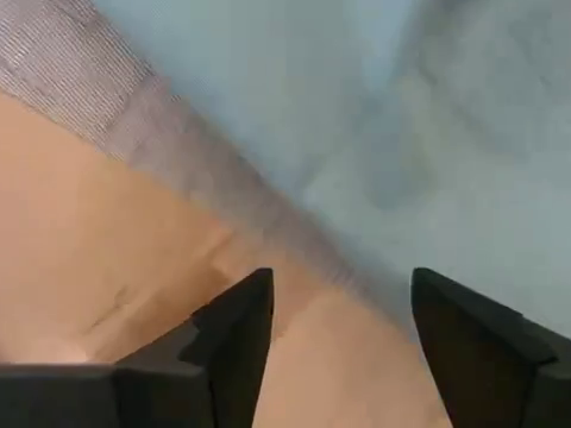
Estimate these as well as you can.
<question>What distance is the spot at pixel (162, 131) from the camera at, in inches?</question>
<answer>I'd say 5.1 in.</answer>
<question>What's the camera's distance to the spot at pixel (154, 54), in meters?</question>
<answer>It's roughly 0.122 m from the lens.</answer>
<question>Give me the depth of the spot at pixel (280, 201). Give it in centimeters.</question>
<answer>Roughly 14.0 cm.</answer>
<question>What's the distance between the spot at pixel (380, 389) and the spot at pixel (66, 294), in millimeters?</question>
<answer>roughly 126 mm</answer>
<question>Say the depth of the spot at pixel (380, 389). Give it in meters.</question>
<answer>Approximately 0.160 m.</answer>
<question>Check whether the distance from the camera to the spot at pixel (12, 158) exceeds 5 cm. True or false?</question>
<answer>True</answer>
